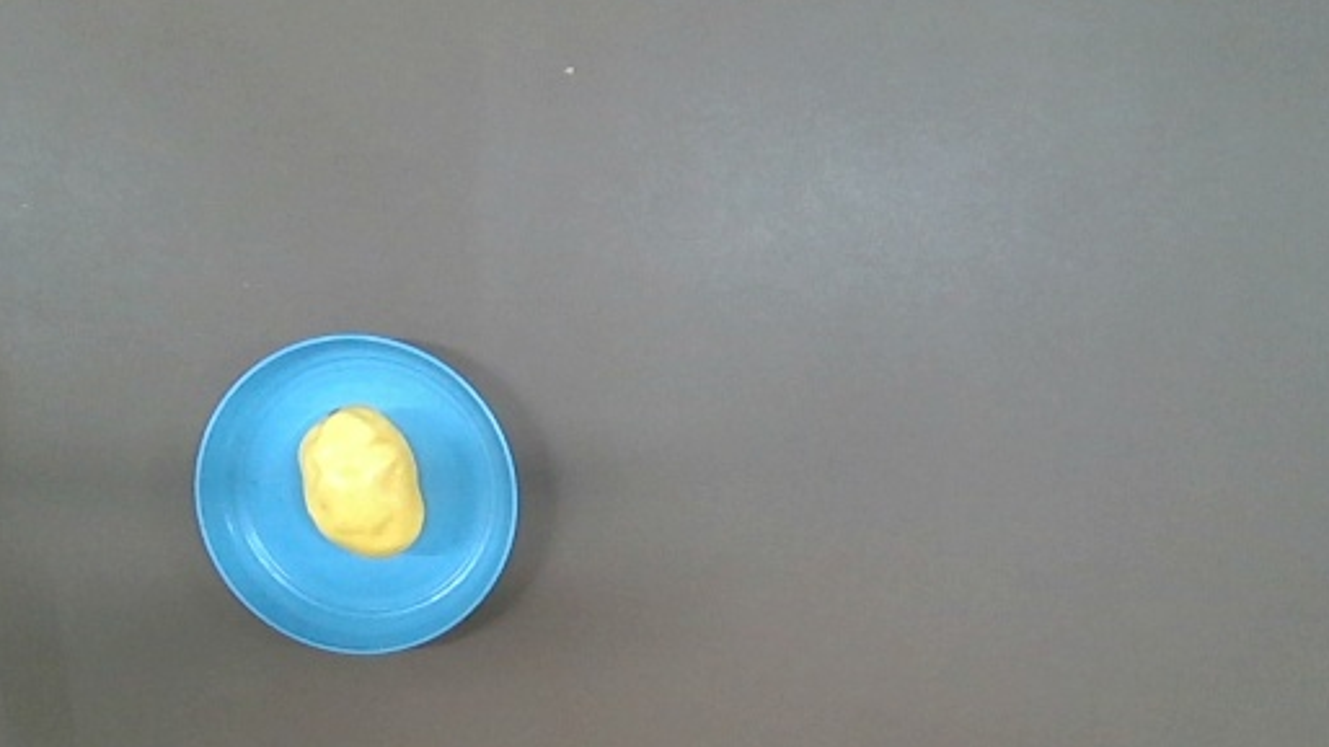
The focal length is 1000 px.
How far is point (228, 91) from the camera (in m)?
0.595
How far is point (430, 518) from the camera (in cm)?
62.1
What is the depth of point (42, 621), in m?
0.644
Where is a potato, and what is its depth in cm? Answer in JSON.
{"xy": [360, 479], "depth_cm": 57.3}
